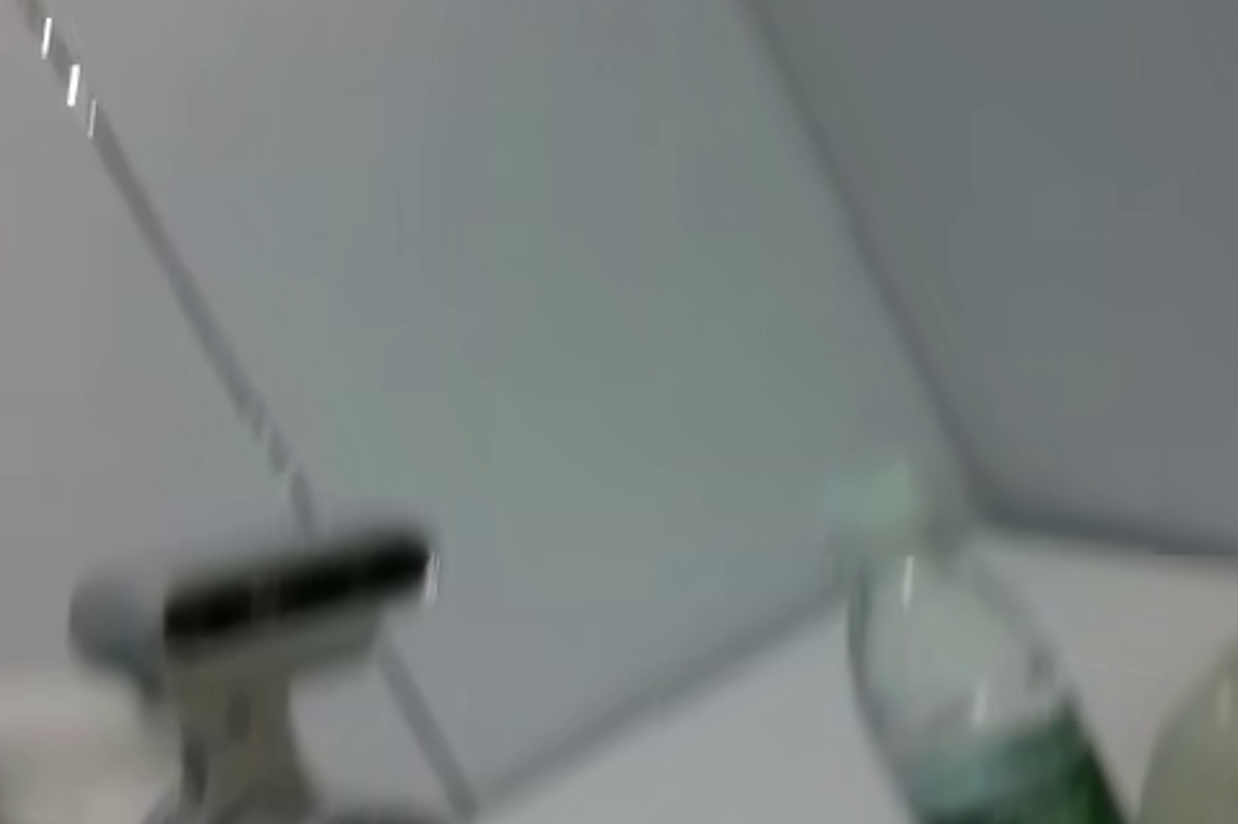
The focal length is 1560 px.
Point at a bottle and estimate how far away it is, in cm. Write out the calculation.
Pixel: (973, 716)
Edge pixels: (898, 784), (1074, 697)
Size in the image = √((1074 − 898)² + (784 − 697)²) = 196 px
Physical size ≈ 5.5 cm
Distance from the camera = focal length × physical size ÷ size in the image = 1560 × 5.5 ÷ 196 = 43.8 cm
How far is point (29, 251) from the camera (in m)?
0.78
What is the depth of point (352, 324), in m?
0.83
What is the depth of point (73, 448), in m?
0.78
